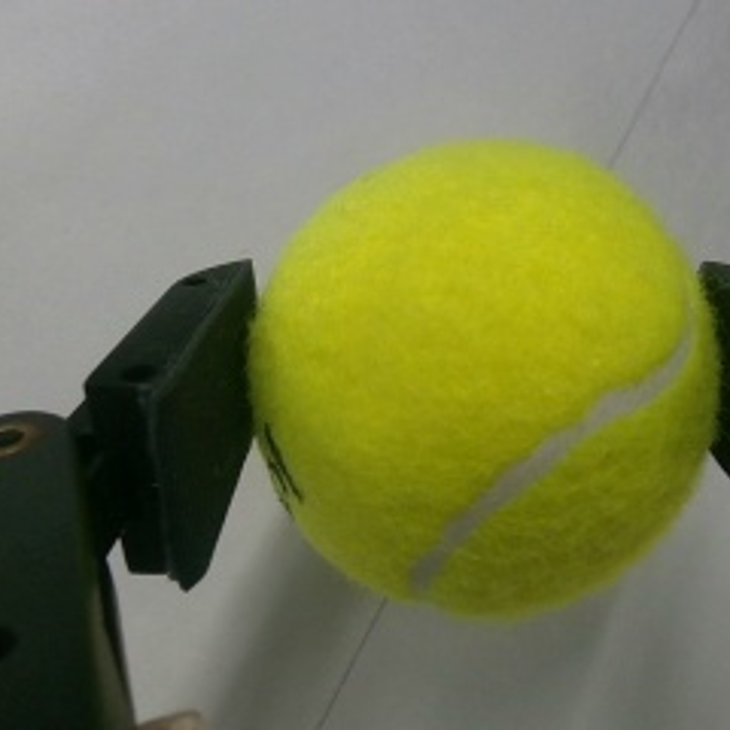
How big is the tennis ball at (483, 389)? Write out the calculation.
True span ≈ 6.5 cm
Opposite edges: (483, 141), (483, 615)
Span in the image = 615 - 141 = 474 px
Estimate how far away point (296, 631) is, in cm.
13.1
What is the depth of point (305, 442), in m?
0.09
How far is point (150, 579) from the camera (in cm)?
13.1
